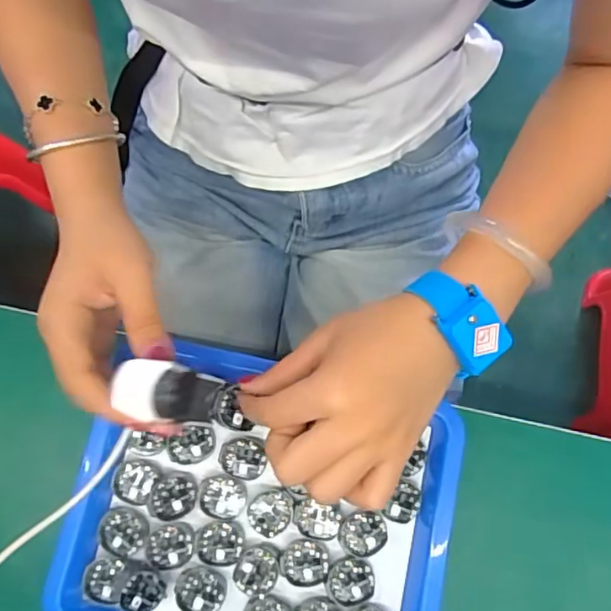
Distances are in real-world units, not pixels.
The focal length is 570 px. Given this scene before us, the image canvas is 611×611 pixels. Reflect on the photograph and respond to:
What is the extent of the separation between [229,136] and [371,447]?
258 mm

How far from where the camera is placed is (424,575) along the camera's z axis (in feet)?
1.073

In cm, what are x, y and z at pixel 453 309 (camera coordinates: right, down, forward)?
(7.3, 0.2, 28.4)

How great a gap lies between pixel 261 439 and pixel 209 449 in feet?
0.106

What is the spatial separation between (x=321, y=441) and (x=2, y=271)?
91.9 centimetres

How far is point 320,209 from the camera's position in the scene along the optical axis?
44.5 cm

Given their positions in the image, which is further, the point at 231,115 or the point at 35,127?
the point at 231,115

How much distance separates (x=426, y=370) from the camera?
28.5 centimetres

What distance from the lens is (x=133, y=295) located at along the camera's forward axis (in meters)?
0.296

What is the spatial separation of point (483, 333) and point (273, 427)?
0.382 ft

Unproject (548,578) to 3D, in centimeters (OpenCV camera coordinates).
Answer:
(14.5, 16.3, 34.2)

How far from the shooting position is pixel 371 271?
0.492 metres

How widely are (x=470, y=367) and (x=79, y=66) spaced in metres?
0.290

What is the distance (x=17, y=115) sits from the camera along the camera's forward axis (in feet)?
4.346

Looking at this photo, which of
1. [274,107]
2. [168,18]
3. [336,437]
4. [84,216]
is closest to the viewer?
[336,437]

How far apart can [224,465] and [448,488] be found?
0.135 meters

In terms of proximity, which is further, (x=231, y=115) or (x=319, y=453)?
(x=231, y=115)

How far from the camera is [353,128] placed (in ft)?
1.347

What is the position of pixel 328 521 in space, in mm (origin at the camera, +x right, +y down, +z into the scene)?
(14, 129, 342)

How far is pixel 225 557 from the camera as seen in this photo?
339 millimetres

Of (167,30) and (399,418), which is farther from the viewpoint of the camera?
(167,30)

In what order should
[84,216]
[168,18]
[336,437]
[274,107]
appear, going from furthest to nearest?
[274,107], [168,18], [84,216], [336,437]

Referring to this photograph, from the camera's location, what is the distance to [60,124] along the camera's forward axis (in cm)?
33.8
